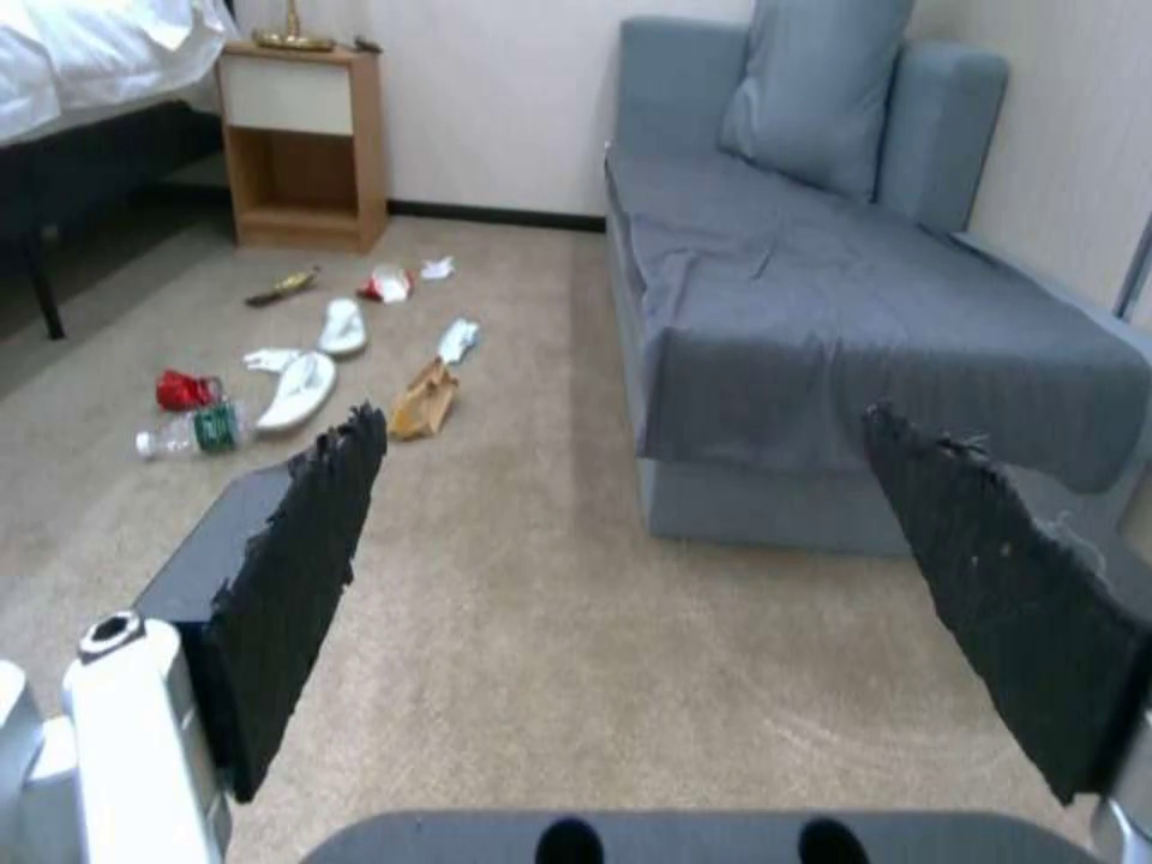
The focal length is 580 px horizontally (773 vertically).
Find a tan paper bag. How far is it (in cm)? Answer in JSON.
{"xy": [421, 406], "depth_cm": 113.2}
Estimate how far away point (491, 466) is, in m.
1.073
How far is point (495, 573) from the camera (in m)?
0.873
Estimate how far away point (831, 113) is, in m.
1.472
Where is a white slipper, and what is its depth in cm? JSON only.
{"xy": [306, 385], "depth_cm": 118.6}
